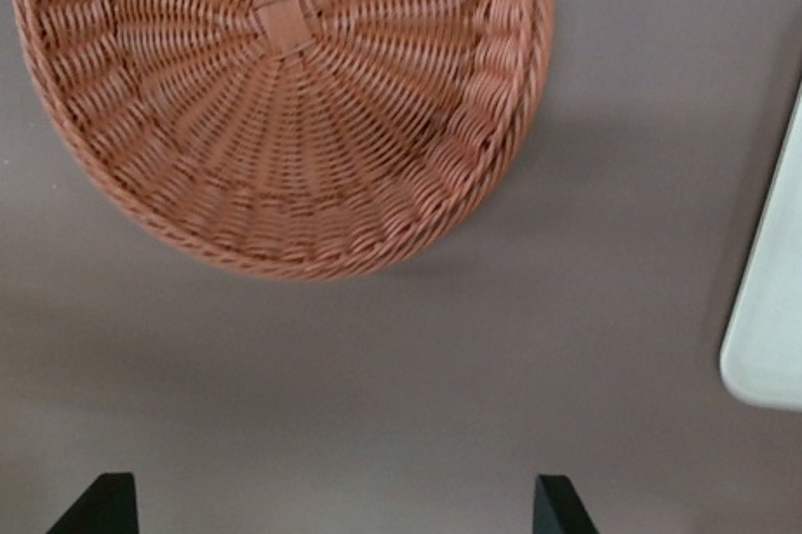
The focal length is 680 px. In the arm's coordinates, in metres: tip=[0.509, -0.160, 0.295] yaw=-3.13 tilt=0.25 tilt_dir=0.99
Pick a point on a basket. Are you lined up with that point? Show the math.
Basket: at (287, 40)
Spot straight below the gripper: (425, 205)
Offset right in the picture ≈ -0.086 m
Offset up in the picture ≈ 0.090 m
Picture right, in the arm's axes = (cos(yaw), sin(yaw)) = (cos(-3.13), sin(-3.13)) = (-1.000, -0.012)
Picture up, in the arm's axes = (-sin(yaw), cos(yaw)) = (0.012, -1.000)
Move = offset right × picture right + offset up × picture up = -0.086 × (-1.000, -0.012) + 0.090 × (0.012, -1.000) = (0.087, -0.089) m
Goal = tip + move = (0.509, -0.160) + (0.087, -0.089) = (0.596, -0.249) m
Length of the move = √(0.087² + (-0.089)²) = 0.124 m
Lined up (within 0.02 m)? 0.124 ≥ 0.02, so no
